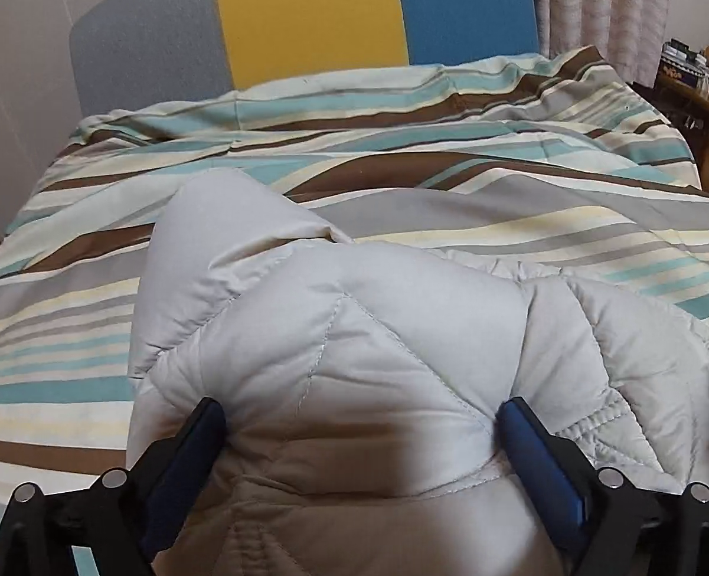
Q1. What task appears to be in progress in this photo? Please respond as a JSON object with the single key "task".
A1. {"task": "handling a quilted, light grey padded item over a bed"}

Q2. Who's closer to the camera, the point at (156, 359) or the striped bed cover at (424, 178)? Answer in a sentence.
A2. The point at (156, 359) sits closer.

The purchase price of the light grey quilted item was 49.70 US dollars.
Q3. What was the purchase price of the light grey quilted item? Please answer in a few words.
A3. 49.70 US dollars

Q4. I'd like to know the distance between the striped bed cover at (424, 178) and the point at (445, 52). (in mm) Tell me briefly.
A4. Best guess: 622 mm.

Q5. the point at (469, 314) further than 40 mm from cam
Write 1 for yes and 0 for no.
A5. 1

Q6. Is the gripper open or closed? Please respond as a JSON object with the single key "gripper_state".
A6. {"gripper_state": "open"}

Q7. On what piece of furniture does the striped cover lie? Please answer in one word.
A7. Bed

